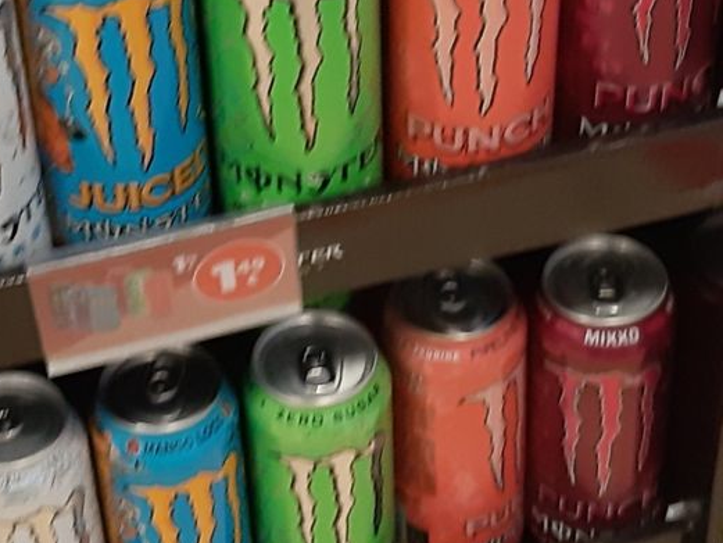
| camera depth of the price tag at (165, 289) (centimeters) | 103.6 |
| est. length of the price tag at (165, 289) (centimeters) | 9.4 |
